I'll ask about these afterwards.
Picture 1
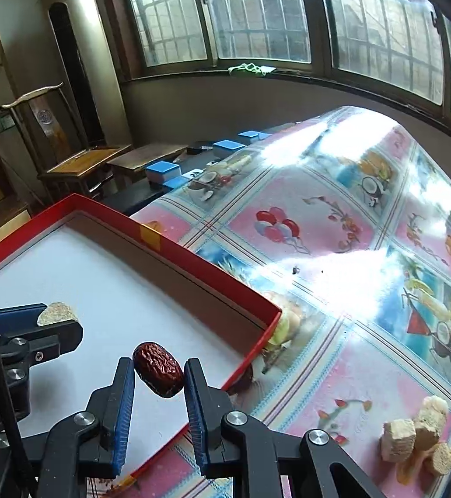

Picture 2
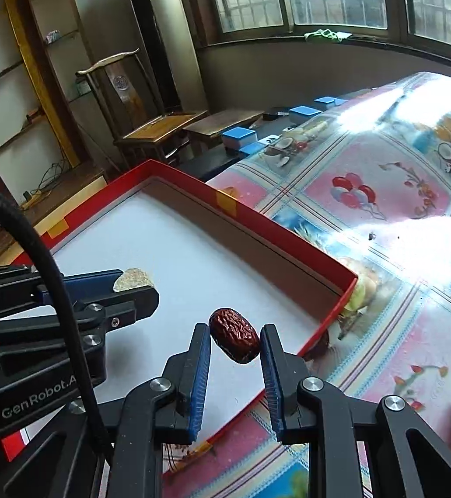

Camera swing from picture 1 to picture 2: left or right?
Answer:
Left
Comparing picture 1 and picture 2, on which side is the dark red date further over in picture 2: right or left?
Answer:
Right
